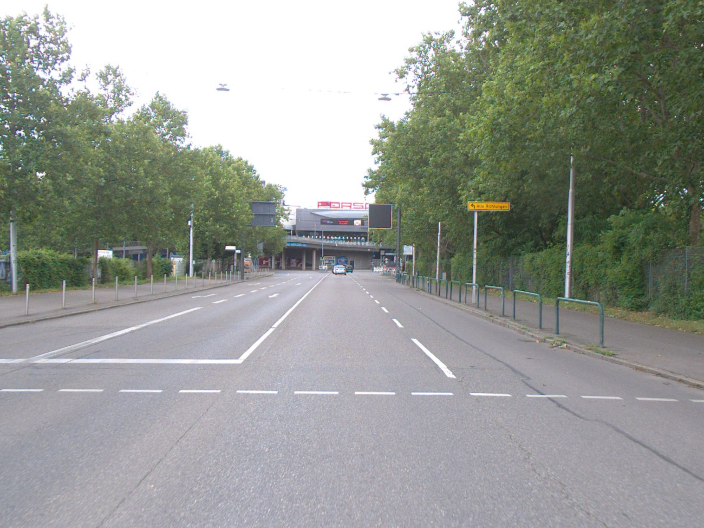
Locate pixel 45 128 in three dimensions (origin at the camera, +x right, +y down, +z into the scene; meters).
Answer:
(-11.19, -4.72, 27.67)

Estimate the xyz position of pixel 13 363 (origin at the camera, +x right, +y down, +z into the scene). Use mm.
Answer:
(-5211, 1460, 11657)

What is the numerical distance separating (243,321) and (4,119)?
12.2m

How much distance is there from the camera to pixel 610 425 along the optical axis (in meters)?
7.54

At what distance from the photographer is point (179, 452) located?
625 centimetres

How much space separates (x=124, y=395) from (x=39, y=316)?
13930 mm

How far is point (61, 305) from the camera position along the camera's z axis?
83.5ft

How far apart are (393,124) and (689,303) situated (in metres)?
30.9

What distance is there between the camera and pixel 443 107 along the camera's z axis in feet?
149

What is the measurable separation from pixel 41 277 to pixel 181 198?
17355 mm

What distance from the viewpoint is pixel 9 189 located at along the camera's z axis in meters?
28.0

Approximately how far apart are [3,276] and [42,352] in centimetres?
1963

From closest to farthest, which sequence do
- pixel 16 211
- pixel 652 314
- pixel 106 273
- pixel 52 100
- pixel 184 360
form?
pixel 184 360, pixel 652 314, pixel 52 100, pixel 16 211, pixel 106 273

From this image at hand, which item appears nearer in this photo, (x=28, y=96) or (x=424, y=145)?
(x=28, y=96)

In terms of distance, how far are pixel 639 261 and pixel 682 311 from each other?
3.49m

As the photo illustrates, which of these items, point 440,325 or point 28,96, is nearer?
point 440,325

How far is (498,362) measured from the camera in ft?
40.7

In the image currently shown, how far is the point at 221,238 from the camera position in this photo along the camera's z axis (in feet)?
225

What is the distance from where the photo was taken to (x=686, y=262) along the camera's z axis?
71.7 feet

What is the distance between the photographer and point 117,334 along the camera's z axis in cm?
1667

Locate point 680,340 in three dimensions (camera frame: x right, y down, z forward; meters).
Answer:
(7.01, 1.56, 15.85)

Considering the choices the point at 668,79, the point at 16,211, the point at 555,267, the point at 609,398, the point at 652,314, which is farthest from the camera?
the point at 555,267

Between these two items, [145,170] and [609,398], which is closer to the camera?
[609,398]
